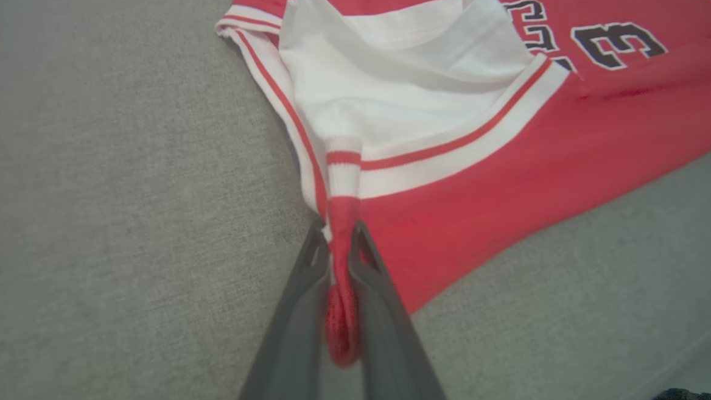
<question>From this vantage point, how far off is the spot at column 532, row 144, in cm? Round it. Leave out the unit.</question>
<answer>15</answer>
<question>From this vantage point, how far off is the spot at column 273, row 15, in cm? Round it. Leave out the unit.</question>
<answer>17</answer>
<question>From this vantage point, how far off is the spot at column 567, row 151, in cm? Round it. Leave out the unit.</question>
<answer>15</answer>
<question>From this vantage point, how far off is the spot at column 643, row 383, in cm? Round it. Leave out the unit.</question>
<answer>12</answer>
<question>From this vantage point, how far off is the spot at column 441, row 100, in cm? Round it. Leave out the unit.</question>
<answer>15</answer>
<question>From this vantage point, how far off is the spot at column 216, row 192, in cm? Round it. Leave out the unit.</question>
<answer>12</answer>
